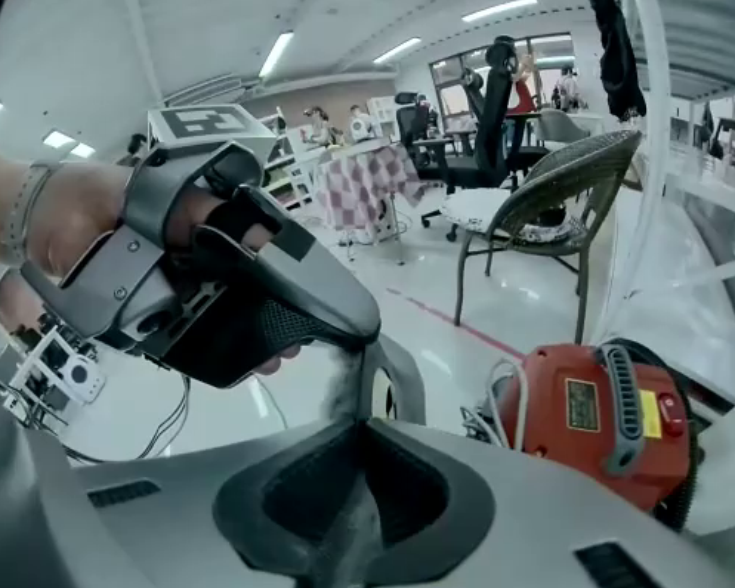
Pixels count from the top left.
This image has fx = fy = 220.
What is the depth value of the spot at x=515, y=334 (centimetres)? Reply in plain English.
Looking through the camera, the spot at x=515, y=334 is about 72.9 cm away.
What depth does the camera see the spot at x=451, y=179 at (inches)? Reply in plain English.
Seen from the camera, the spot at x=451, y=179 lies at a depth of 50.3 in.
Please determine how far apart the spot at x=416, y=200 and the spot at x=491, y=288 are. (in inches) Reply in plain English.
Measured point to point, the spot at x=416, y=200 and the spot at x=491, y=288 are 28.1 in apart.
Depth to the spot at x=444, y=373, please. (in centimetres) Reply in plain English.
The estimated depth of the spot at x=444, y=373 from the camera is 70.6 cm.
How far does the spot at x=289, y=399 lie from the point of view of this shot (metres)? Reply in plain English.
The estimated depth of the spot at x=289, y=399 from the camera is 0.801 m.
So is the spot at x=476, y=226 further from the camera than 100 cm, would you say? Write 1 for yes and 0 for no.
0
